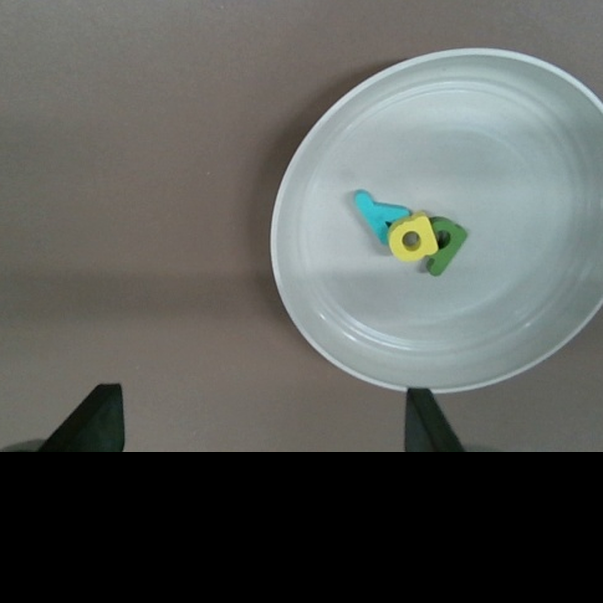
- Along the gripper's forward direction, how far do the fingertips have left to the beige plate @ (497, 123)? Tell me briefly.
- The beige plate @ (497, 123): 104 mm.
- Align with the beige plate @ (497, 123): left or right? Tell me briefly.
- For the beige plate @ (497, 123), it's right.
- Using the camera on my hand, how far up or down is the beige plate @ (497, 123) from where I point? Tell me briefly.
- 102 mm up relative to the gripper axis.
